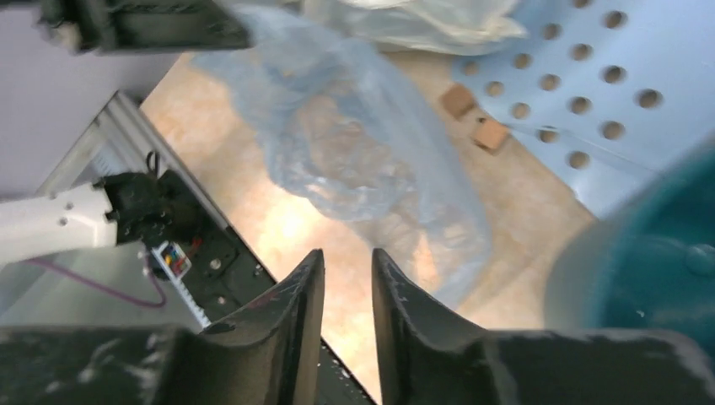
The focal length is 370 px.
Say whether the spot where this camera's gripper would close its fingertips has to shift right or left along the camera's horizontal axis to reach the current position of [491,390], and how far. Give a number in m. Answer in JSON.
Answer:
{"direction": "right", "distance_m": 0.016}

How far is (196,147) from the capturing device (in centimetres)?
59.1

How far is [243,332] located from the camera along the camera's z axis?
0.069 metres

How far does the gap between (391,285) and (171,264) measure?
55.8cm

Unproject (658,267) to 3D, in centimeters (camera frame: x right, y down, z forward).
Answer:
(31.4, 6.6, 37.6)

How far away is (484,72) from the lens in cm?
45.1

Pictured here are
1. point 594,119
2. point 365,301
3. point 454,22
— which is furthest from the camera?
point 365,301

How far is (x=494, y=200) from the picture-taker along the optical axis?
0.440 m

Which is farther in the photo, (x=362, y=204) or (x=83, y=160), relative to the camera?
(x=83, y=160)

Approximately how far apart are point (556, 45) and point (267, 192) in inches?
16.34

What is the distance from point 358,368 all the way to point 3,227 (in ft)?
1.351

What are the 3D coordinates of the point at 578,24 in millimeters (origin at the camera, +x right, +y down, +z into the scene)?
(248, -203, 405)

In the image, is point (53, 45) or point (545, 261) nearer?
point (545, 261)

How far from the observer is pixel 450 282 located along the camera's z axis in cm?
41.8

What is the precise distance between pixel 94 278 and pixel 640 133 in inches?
31.67

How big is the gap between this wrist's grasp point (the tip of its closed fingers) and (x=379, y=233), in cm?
32.8

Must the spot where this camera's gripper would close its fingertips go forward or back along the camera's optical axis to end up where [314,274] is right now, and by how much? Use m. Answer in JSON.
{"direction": "back", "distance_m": 0.034}

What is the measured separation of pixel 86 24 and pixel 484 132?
375mm

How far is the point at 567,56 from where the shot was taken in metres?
0.408

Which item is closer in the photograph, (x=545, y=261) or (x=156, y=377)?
(x=156, y=377)

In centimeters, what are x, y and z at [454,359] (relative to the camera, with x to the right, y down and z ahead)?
(1.1, 1.8, 4.3)

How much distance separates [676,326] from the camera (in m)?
0.366

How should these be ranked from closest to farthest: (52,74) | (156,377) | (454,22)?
1. (156,377)
2. (454,22)
3. (52,74)

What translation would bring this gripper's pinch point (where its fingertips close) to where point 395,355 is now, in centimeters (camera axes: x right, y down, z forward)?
(1.2, 1.2, -7.0)

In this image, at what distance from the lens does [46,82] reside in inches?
22.59

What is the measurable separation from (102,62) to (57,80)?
0.071 m

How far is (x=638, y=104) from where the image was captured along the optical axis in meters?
0.371
